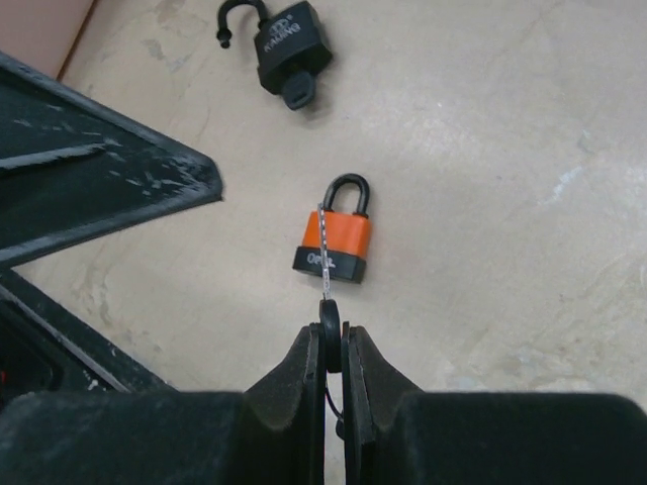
Q: Report the depth value at the spot at pixel column 583, row 95.
A: about 248 millimetres
Q: Report the depth value at the spot at pixel column 186, row 63.
A: about 404 millimetres
Q: Report the depth value at the spot at pixel column 126, row 66.
A: about 442 millimetres
